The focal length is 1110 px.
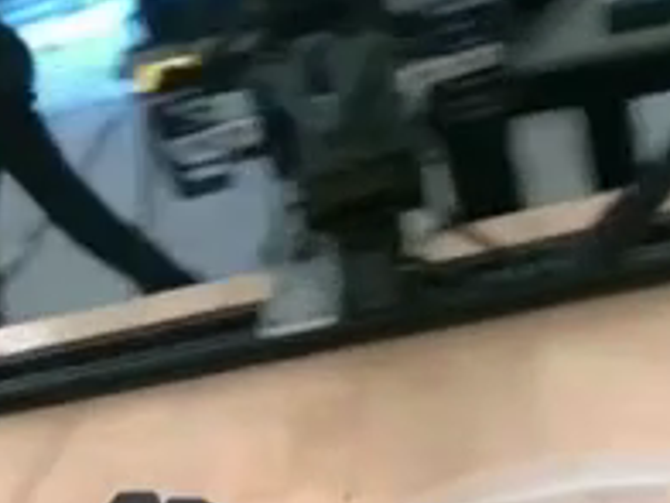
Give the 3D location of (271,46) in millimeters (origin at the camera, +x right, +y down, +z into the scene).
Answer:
(-36, -106, 598)

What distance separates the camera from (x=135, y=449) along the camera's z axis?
2.369 feet

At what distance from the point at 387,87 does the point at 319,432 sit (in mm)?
218

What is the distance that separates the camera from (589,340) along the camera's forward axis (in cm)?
72.4

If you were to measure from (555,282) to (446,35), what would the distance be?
0.23 meters

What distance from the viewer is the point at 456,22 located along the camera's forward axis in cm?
61.7

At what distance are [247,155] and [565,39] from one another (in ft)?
1.87

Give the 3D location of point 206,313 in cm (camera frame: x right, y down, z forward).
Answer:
(-10.1, 4.8, 86.3)

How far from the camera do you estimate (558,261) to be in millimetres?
790

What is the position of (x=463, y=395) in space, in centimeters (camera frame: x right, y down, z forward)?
(7.3, 8.7, 69.5)

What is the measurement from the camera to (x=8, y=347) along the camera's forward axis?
0.90 metres

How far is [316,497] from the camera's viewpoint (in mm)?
627

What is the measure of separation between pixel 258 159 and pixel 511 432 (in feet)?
0.68

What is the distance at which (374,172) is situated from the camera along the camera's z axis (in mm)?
758

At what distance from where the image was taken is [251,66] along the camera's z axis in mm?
597

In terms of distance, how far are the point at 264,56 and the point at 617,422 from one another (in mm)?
270

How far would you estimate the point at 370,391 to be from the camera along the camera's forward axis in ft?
2.38
